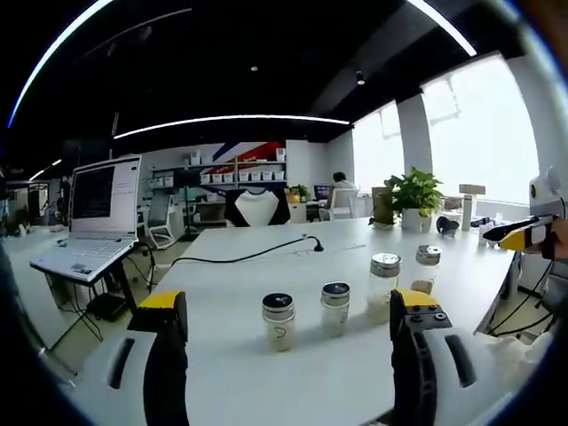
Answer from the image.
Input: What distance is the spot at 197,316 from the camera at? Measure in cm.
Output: 29
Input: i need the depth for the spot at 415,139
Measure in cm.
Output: 229
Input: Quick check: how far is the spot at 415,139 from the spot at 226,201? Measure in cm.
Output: 283
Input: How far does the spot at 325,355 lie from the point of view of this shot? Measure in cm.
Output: 21
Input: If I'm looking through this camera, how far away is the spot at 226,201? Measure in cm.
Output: 126
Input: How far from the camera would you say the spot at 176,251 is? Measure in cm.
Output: 270
